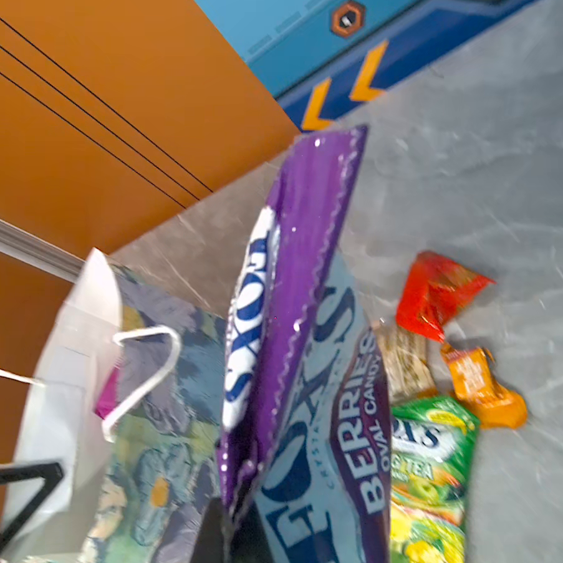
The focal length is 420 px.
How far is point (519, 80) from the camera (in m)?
0.47
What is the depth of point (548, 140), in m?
0.43
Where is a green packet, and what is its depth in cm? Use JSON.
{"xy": [437, 429], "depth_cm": 38.6}
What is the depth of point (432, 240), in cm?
47.2
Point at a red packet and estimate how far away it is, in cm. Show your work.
Location: (441, 288)
Endpoints: (422, 335), (458, 263)
Size in the image = √((458 − 422)² + (335 − 263)²) = 80 px
Actual size ≈ 7.7 cm
Distance from the camera = focal length × actual size / size in the image = 420 × 7.7 / 80 = 40.4 cm
